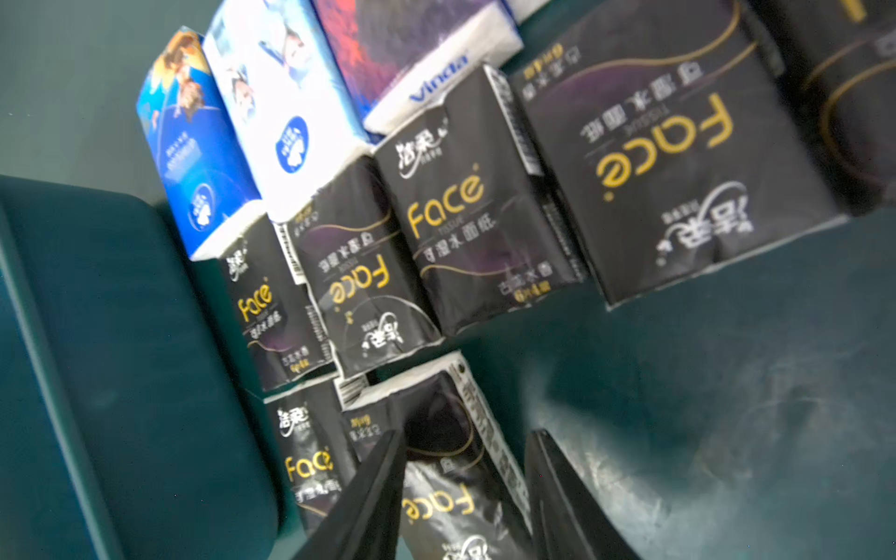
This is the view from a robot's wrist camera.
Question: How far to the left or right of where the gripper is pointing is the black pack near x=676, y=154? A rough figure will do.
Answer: right by 0.05 m

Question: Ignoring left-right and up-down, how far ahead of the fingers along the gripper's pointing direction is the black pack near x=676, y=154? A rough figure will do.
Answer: 0.01 m

